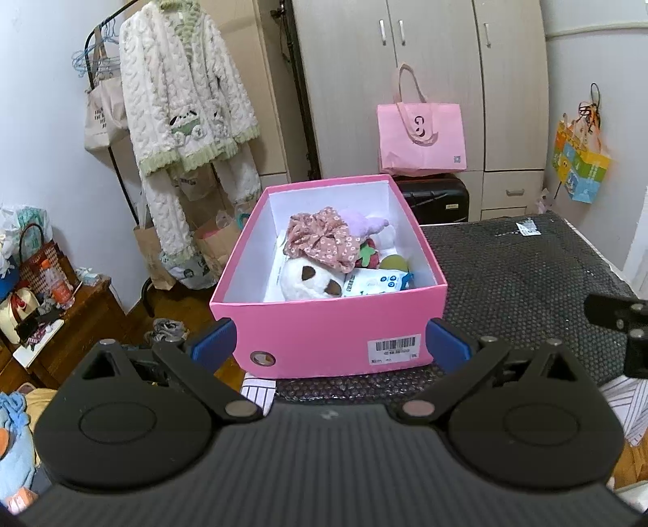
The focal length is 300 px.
1. What's the depth to the pink box at 328,339 (inches)? Reply in plain English.
Somewhere near 10.2 inches.
2. Tell me: the soft toys at 307,280 or point 400,321, which is nearer the camera? Reply in plain English.
I'd say point 400,321.
3. How far is point 197,242 from where the picture was taken (inches)? Reply in plain English.
It's about 45.9 inches away.
4. What's the distance from my viewpoint to point 311,268 (inches)? Reply in plain English.
13.6 inches, roughly.
5. Say the depth of point 205,205. (in inches) Reply in plain English.
Its depth is about 56.1 inches.
6. What's the range from the camera to point 330,97 (inches)? Reply in plain English.
Estimated at 41.9 inches.
